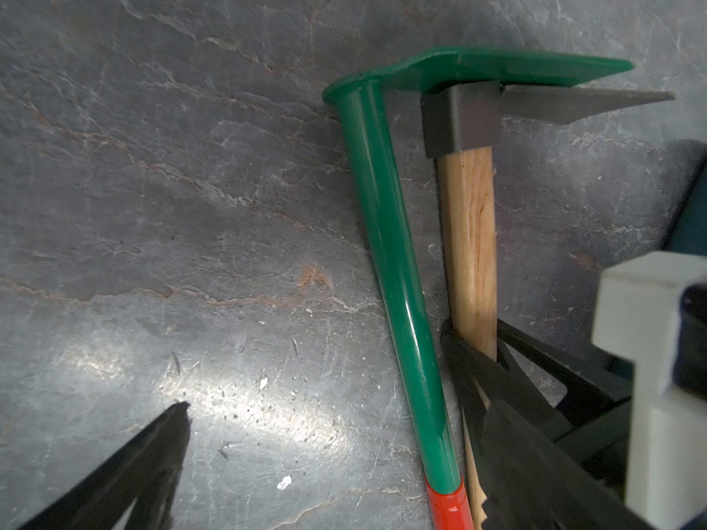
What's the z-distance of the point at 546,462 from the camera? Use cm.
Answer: 7
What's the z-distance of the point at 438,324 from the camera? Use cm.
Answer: 20
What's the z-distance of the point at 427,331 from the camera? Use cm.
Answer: 17
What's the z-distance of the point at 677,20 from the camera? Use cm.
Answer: 28
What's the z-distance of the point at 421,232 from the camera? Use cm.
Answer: 19
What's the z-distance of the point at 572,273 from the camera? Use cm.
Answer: 26
